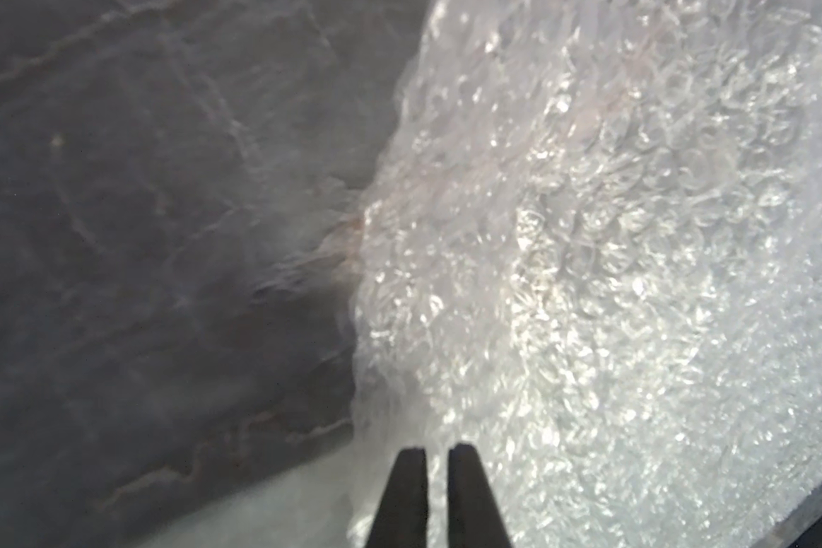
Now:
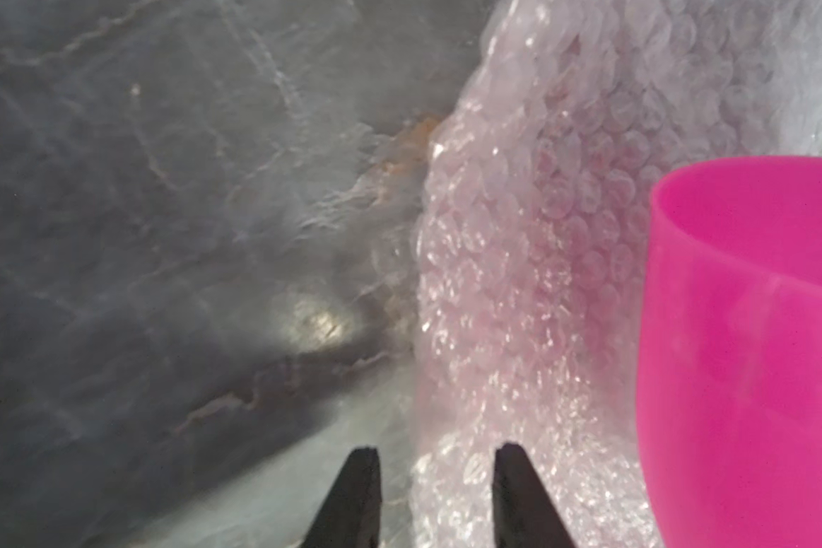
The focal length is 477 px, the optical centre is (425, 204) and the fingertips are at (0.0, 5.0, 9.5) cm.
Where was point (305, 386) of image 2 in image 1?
[253, 456]
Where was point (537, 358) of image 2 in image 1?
[509, 422]
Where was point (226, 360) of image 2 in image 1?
[162, 433]
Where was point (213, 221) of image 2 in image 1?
[150, 286]
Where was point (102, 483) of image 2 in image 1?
out of view
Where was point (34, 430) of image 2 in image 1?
out of view
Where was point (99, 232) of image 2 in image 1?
[10, 300]
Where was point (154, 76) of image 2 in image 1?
[80, 125]
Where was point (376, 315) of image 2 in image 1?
[338, 381]
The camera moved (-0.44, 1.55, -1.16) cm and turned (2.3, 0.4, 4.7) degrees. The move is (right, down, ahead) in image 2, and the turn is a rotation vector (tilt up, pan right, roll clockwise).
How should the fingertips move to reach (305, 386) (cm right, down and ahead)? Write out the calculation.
Same point in image 1: (253, 456)
Lens distortion: small
With the camera's turn undone = (253, 456) rotated by (-2.3, -0.4, -4.7) degrees = (268, 496)
Parallax in y = 496 - 386 = 110 px
Pixels from centre = 496 - 204 = 292 px
Depth = (focal length * move down - pixels from centre * move ahead) / parallax = (477 * 1.55 - 292 * (-1.16)) / 110 = (739.35 - (-338.72)) / 110 = 1078.07 / 110 = 9.8 cm
Right of the camera ≈ -2.5 cm
Down from the camera ≈ 3.5 cm
Offset = (right, down, depth) - fingertips = (-2.5, 3.5, 9.8) - (0.0, 5.0, 9.5) = (-2.5, -1.5, 0.3) cm
Would the fingertips close on that exact spot? maybe
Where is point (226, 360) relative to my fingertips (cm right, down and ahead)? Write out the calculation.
Same point in image 1: (162, 433)
Lens distortion: small
With the camera's turn undone = (162, 433) rotated by (-2.3, -0.4, -4.7) degrees = (173, 480)
Parallax in y = 480 - 360 = 120 px
Pixels from centre = 480 - 204 = 276 px
Depth = (focal length * move down - pixels from centre * move ahead) / parallax = (477 * 1.55 - 276 * (-1.16)) / 120 = (739.35 - (-320.16)) / 120 = 1059.51 / 120 = 8.8 cm
Right of the camera ≈ -3.7 cm
Down from the camera ≈ 2.7 cm
Offset = (right, down, depth) - fingertips = (-3.7, 2.7, 8.8) - (0.0, 5.0, 9.5) = (-3.7, -2.3, -0.7) cm
Would the fingertips close on that exact spot? no
